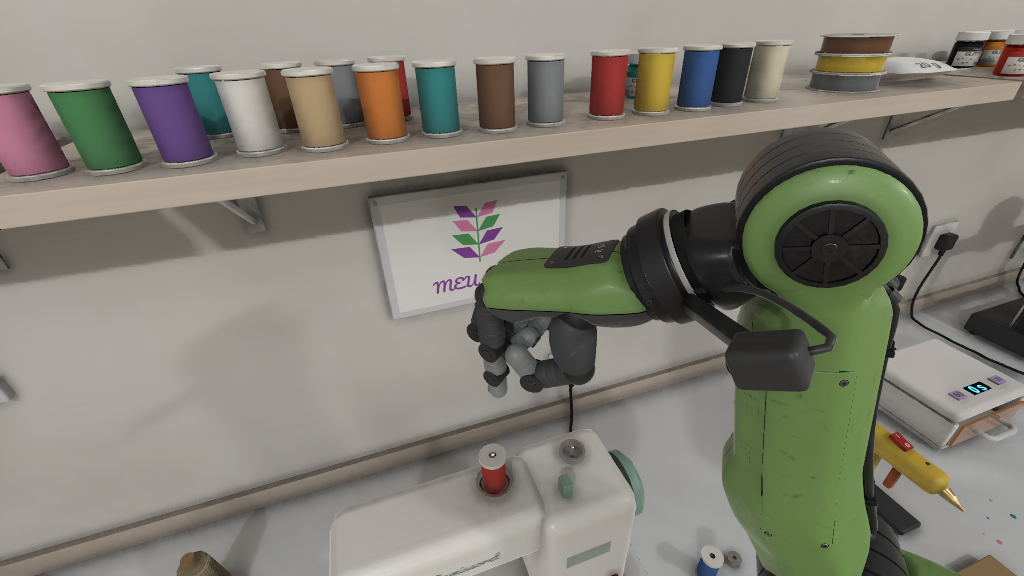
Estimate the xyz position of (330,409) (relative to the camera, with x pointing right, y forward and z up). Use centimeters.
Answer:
(-29.9, 72.2, -20.0)

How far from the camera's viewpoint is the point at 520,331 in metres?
0.308

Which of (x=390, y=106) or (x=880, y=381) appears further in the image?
(x=390, y=106)

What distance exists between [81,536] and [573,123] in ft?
3.109

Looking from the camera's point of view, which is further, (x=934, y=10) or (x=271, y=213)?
(x=934, y=10)

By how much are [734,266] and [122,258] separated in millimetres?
645

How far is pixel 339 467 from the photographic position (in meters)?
0.777

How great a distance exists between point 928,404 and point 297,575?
112.7 centimetres

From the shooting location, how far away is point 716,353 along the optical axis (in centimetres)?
100.3

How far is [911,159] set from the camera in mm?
900

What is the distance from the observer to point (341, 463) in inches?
30.89

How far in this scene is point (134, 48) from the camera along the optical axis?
433 mm

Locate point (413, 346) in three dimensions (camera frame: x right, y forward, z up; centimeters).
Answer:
(-16.1, 71.6, -9.6)

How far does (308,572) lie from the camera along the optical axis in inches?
26.25

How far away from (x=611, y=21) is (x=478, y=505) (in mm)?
611

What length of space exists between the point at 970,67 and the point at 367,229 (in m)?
0.961

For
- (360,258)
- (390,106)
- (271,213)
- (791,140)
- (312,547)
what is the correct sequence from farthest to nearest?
(312,547) > (360,258) > (271,213) > (390,106) > (791,140)

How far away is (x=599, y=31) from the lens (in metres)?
0.572

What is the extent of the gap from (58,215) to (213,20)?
10.36 inches

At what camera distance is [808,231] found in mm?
177

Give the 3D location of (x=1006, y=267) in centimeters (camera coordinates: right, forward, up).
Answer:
(143.1, 126.9, 5.9)

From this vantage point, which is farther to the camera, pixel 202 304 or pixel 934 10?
pixel 934 10

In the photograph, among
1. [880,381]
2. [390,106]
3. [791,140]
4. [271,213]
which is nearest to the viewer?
[791,140]
